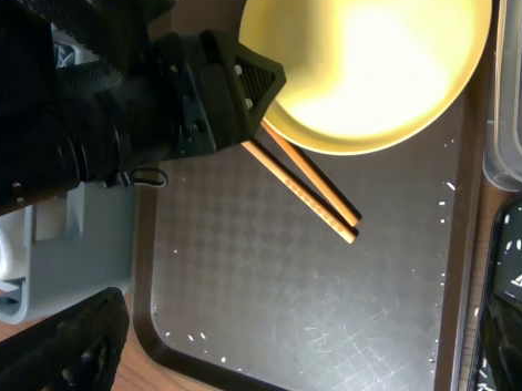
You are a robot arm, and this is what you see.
Q1. Test item: indicate whether the yellow plate seen at 377,51 is located left or right of the gripper.
A1. right

Q2. If the hand keeps moving straight where it points, how far until the fingertips are level with the yellow plate seen at 377,51? In mm, please. Just the number.
A2. 218

